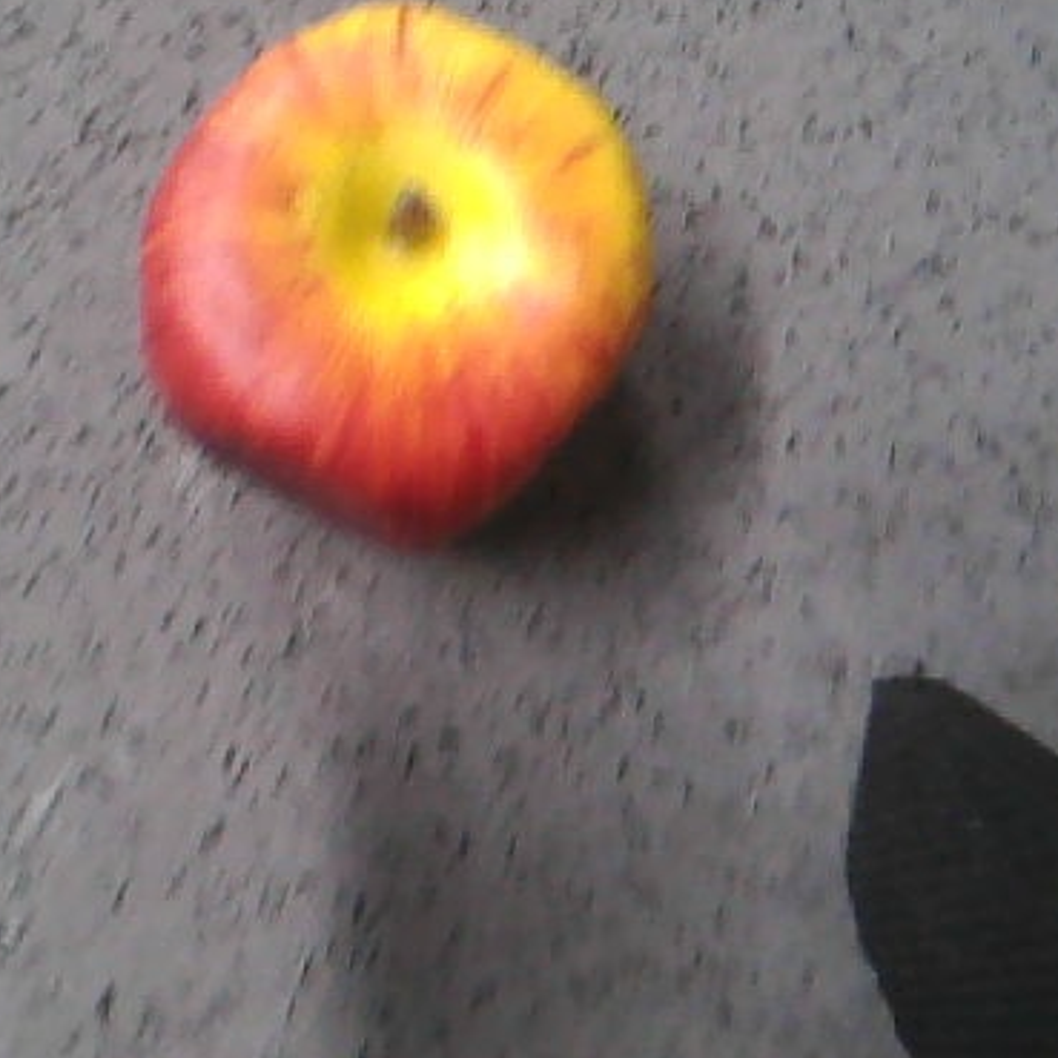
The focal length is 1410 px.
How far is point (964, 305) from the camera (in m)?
0.241
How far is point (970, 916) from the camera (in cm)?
9.1
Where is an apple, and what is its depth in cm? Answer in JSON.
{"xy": [397, 291], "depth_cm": 17.1}
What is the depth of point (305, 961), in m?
0.211
